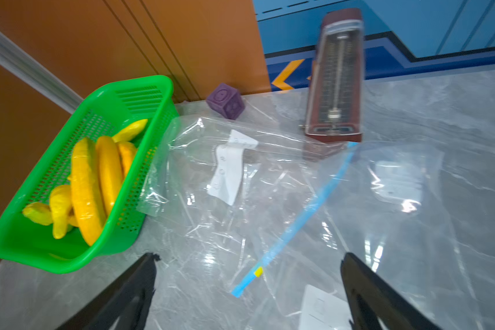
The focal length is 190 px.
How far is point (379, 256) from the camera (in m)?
0.259
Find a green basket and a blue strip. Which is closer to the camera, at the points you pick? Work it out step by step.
Green basket: pixel (126, 101), depth ≈ 52.2 cm
Blue strip: pixel (316, 201), depth ≈ 31.4 cm
Comparison: 31.4 < 52.2
Answer: blue strip
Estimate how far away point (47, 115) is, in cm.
56.5
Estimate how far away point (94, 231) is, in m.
0.299
